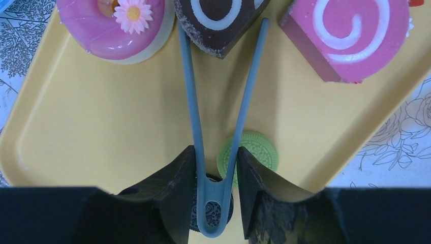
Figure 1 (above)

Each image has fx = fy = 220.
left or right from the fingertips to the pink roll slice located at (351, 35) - right
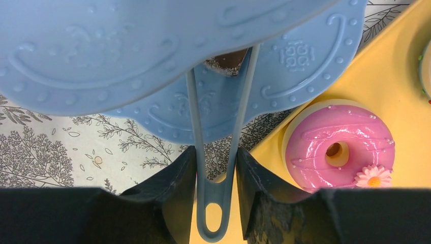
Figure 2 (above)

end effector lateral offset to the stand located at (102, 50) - 3.2 centimeters left
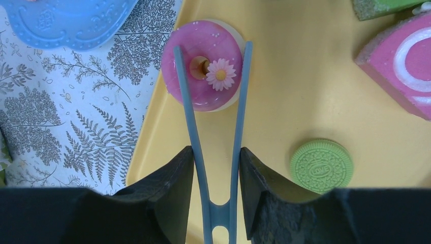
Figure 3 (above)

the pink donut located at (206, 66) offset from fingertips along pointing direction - 5.2 centimeters
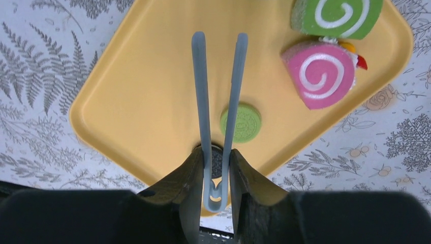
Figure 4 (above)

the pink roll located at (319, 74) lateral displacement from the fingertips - 8.7 centimeters right
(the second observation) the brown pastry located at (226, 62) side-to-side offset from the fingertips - 0.6 centimeters right
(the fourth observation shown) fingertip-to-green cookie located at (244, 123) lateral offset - 3.0 centimeters right
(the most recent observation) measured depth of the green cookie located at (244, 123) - 23.7 centimeters
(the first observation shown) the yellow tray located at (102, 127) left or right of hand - left
